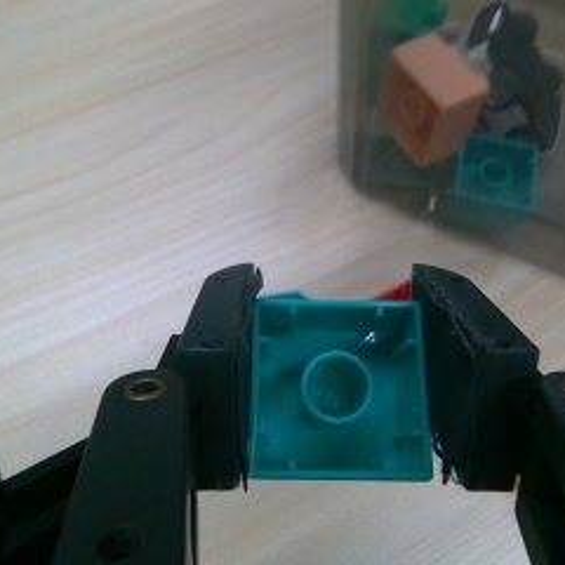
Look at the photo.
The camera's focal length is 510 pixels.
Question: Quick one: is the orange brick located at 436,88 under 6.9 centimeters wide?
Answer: yep

